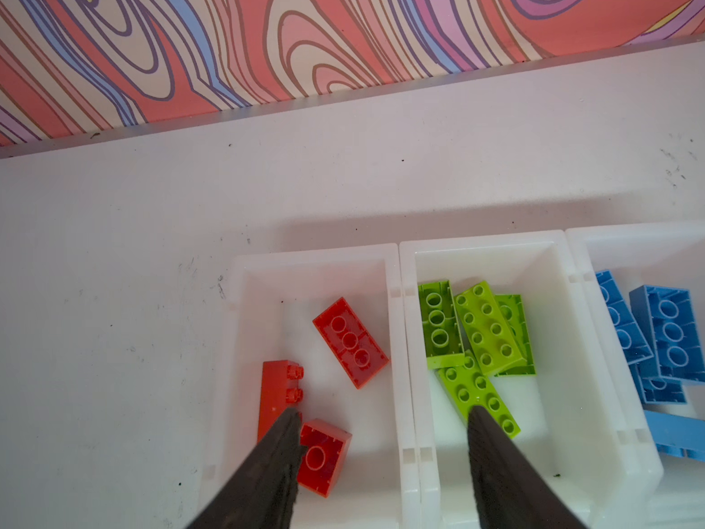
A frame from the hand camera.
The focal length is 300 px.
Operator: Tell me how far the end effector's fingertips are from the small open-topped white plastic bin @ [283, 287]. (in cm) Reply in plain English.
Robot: Distance is 17.9 centimeters.
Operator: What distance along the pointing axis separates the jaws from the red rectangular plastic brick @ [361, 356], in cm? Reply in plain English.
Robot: The red rectangular plastic brick @ [361, 356] is 12.3 centimeters ahead.
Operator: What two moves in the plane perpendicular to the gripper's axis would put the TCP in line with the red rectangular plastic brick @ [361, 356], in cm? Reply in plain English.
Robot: The alignment correction needed for the red rectangular plastic brick @ [361, 356] in the tool frame is 1.6 centimeters left and 9.2 centimeters down.
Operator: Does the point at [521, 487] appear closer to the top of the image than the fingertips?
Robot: No.
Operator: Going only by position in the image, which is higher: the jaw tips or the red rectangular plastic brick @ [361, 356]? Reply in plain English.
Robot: In the image, the red rectangular plastic brick @ [361, 356] appears higher than the jaw tips.
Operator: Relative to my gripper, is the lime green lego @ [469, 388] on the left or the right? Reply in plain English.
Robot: Going by the photo, right.
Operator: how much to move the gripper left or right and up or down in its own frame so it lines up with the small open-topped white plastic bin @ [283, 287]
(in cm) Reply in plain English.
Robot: Aligning the claw with the small open-topped white plastic bin @ [283, 287] in the gripper's frame takes 8.1 centimeters left and 4.8 centimeters down.
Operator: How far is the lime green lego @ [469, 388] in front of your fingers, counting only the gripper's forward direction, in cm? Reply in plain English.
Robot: Something like 10.2 centimeters.
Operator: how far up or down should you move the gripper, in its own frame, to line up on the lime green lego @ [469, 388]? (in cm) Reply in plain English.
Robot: The up/down move of the end effector in its own frame that lines it up with the lime green lego @ [469, 388] is 10.4 centimeters down.
